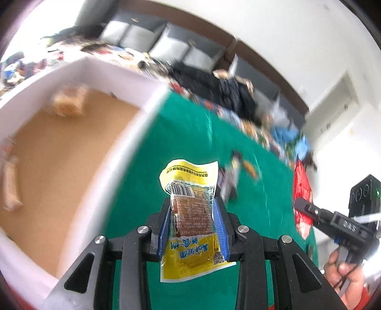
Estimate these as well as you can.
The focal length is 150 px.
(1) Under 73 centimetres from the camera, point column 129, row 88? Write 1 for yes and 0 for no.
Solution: 1
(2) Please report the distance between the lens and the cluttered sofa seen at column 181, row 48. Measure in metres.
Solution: 0.928 metres
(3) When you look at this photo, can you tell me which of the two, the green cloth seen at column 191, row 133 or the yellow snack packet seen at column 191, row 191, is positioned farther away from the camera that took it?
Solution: The green cloth
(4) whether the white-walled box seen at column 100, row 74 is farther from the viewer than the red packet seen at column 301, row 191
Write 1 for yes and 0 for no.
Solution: 1
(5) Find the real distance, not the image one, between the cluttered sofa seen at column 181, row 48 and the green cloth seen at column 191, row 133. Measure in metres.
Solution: 0.988 metres
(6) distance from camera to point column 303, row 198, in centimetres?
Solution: 18.3 centimetres
